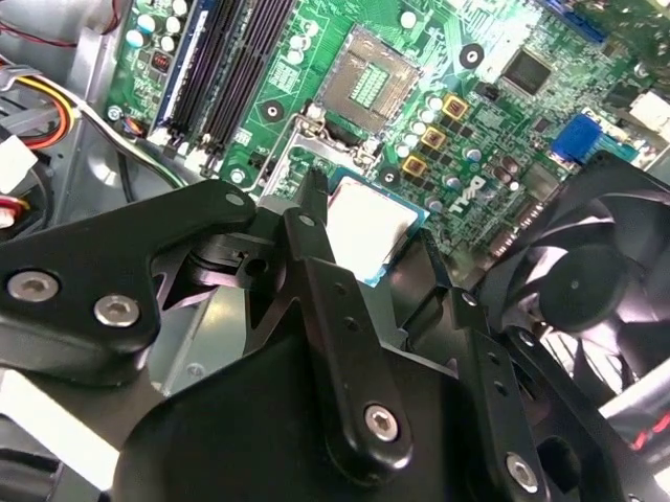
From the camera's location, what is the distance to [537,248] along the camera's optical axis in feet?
0.646

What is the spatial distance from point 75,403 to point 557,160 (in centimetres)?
24.9

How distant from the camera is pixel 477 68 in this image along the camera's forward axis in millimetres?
211

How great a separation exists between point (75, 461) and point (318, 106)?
7.73 inches

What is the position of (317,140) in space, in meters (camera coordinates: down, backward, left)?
(-0.059, -0.225, 0.009)

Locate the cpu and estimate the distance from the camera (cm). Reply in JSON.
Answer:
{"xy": [369, 222], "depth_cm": 14.9}

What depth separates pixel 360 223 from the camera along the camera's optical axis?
14.9 cm

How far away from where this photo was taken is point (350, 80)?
213mm

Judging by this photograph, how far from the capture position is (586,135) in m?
0.209

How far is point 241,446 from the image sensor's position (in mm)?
57

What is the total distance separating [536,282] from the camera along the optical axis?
0.192 meters

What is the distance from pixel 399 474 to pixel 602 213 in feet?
0.521

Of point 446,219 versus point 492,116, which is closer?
point 492,116

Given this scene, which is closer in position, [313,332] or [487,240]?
[313,332]

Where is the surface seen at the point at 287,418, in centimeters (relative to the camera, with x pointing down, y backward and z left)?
(2.6, -6.4, 0.7)

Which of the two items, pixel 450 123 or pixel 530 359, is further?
pixel 450 123

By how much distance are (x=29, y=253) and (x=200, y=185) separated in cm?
4.5

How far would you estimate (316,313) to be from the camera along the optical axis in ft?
0.259

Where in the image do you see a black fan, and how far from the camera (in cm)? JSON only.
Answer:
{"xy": [597, 282], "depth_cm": 15.3}
